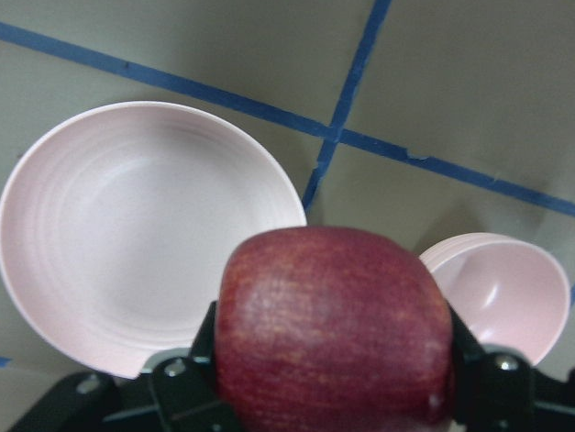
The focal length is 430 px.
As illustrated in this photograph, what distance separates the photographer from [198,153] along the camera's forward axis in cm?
28.4

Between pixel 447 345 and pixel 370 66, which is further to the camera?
pixel 370 66

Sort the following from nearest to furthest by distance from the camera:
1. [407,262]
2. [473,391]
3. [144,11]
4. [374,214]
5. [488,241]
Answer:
[473,391] < [407,262] < [144,11] < [488,241] < [374,214]

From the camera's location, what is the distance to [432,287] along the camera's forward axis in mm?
129

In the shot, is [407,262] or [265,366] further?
[407,262]

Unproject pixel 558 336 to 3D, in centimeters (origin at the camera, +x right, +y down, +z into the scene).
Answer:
(19.7, 8.8, 30.8)

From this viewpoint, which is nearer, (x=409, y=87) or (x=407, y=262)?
(x=407, y=262)

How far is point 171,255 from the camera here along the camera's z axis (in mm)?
309

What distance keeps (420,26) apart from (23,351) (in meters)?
0.373

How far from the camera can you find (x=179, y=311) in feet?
1.071

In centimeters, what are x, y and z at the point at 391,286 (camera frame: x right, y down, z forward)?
(2.9, 2.0, 11.9)

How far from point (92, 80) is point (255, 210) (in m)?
0.132

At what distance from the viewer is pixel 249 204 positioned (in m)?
0.299

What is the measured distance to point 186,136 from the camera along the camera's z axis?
0.276 m

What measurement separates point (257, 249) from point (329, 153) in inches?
7.05

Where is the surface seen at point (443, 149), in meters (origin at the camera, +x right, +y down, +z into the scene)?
(0.110, -0.047, 0.302)

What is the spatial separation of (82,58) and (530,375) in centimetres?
28.2

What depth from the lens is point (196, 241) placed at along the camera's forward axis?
0.307 meters

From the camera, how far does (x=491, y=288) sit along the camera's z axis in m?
0.340

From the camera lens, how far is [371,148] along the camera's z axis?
29.8cm

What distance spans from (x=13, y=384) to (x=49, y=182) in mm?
182

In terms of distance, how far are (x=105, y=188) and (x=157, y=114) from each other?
0.224 ft

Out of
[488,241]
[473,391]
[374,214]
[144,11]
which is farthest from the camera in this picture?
[374,214]
